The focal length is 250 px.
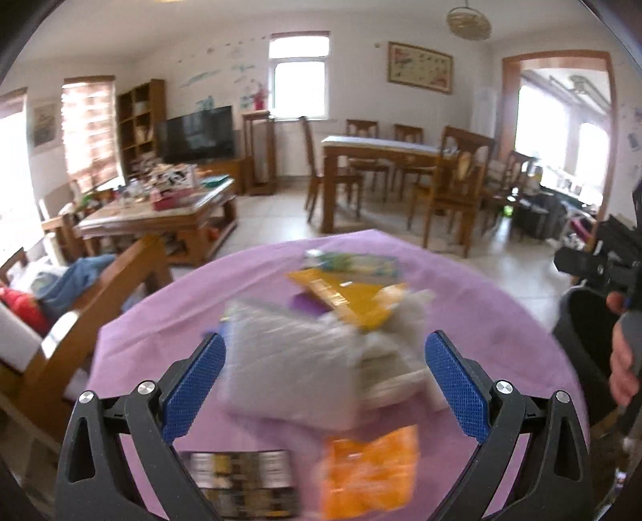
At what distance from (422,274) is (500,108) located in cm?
363.5

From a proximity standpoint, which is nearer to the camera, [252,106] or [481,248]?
[481,248]

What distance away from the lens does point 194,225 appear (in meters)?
1.45

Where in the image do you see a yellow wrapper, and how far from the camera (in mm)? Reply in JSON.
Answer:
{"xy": [345, 297], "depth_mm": 219}

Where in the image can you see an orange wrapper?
[369,473]

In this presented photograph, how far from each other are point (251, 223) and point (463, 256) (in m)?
1.89

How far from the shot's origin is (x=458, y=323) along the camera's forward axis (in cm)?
27.0

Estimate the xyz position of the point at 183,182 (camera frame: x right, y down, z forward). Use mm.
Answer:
(-1127, -701, 1703)

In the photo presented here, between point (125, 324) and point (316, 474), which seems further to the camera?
point (125, 324)

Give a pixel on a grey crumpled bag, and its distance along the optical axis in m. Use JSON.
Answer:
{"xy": [289, 369], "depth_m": 0.165}

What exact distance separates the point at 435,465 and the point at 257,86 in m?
3.68

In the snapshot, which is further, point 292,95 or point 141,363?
point 292,95

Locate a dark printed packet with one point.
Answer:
[245, 481]

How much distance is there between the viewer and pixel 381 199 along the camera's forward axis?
9.208 feet

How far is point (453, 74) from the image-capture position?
2254mm

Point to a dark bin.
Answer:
[582, 345]

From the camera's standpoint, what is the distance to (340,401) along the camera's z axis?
0.16 meters

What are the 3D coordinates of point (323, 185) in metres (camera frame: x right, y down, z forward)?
(0.003, -0.659, 1.897)

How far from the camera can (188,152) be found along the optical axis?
282.2cm

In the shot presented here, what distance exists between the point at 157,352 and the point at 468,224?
6.840ft

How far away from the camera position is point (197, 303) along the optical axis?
11.50 inches

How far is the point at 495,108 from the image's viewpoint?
2091 mm
